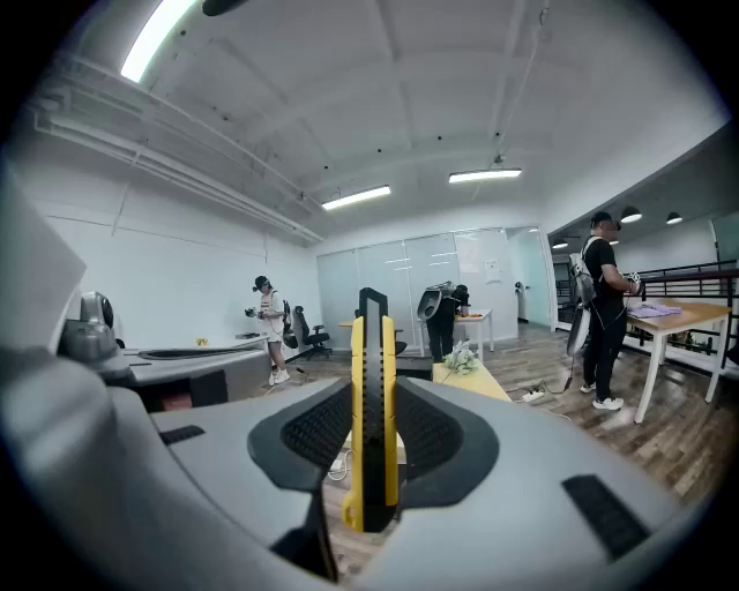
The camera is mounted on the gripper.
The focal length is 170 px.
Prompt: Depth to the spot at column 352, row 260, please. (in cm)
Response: 403.7

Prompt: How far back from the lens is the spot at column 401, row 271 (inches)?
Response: 146.2

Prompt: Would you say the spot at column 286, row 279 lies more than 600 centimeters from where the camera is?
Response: No.

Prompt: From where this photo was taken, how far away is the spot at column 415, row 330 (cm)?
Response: 359.9

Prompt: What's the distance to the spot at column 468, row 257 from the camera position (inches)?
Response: 131.7

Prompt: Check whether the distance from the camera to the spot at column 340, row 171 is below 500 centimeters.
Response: Yes.

